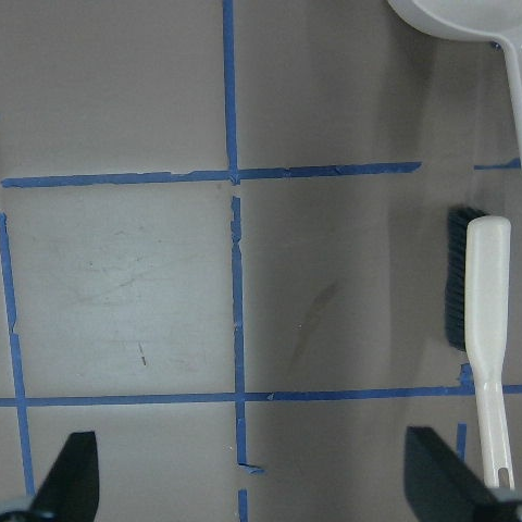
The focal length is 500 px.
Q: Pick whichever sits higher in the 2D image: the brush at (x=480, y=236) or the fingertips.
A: the brush at (x=480, y=236)
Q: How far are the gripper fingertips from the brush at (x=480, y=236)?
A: 382 mm
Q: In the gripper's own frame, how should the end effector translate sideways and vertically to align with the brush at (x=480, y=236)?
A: 229 mm right; 48 mm up
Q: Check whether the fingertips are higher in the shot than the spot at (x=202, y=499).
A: yes
